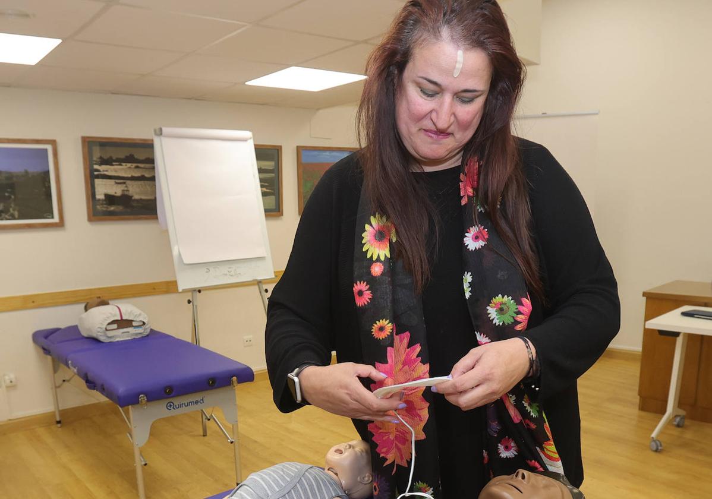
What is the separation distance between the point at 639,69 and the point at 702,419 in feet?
9.17

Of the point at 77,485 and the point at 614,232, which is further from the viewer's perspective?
the point at 614,232

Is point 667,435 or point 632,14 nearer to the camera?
point 667,435

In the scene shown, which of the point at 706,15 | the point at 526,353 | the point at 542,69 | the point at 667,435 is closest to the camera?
the point at 526,353

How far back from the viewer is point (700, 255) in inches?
177

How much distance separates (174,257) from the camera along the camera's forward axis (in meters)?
3.42

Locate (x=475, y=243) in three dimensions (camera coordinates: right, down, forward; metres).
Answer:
(0.20, -0.01, 0.94)

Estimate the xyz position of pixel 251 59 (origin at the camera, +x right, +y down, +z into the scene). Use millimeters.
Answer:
(-553, -1001, 3031)

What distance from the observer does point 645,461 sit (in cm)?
304

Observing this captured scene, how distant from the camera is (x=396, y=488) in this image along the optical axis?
3.35 feet

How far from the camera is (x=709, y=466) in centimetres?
299

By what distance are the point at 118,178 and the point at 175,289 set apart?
87cm

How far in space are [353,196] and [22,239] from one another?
3.35 metres

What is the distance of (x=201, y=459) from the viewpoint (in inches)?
127

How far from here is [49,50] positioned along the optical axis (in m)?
2.73

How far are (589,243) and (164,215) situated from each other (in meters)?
3.02

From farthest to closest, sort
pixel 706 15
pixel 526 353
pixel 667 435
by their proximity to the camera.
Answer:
1. pixel 706 15
2. pixel 667 435
3. pixel 526 353

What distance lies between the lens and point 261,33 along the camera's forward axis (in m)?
2.57

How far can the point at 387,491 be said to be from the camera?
3.35ft

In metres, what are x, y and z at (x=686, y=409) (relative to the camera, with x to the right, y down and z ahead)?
(2.10, 1.02, 3.65)

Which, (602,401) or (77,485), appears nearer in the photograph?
(77,485)

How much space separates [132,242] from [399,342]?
138 inches

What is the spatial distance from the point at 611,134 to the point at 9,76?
448 cm
